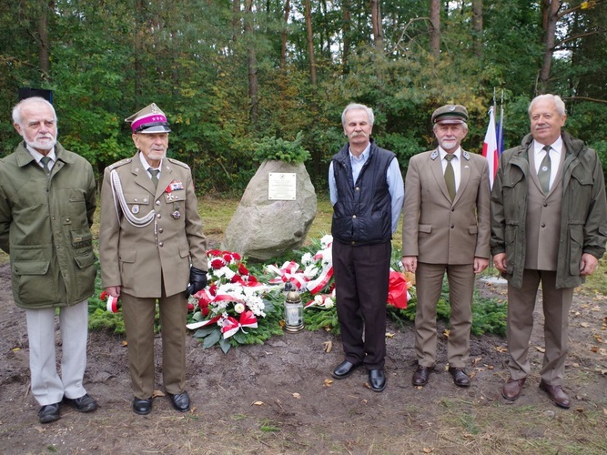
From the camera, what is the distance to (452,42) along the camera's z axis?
13.7m

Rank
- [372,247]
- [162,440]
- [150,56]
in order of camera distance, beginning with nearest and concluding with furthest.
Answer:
[162,440], [372,247], [150,56]

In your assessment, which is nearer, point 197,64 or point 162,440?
point 162,440

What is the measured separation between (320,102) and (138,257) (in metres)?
13.7

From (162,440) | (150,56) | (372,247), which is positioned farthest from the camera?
(150,56)

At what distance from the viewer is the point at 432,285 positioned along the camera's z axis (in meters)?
3.60

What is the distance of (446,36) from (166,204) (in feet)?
41.9

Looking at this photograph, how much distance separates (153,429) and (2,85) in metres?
12.8

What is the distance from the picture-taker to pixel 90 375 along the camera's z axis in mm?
3717

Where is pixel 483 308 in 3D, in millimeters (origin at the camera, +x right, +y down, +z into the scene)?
(1902, 860, 4974)

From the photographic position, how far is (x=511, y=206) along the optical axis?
3309 millimetres

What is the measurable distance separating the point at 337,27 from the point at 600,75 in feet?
30.9

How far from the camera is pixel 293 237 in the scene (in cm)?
612

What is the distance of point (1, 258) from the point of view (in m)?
7.26

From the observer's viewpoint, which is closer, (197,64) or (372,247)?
(372,247)

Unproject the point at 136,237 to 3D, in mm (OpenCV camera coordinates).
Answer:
(-1084, 68, 3034)

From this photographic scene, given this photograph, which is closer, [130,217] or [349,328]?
[130,217]

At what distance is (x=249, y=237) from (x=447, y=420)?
3501 mm

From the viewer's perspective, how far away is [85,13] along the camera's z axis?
1211 cm

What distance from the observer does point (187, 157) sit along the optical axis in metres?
15.2

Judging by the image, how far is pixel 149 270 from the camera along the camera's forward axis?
9.92ft

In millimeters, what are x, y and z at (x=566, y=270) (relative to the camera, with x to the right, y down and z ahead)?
(1752, 288, 3143)

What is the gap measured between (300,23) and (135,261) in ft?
61.9
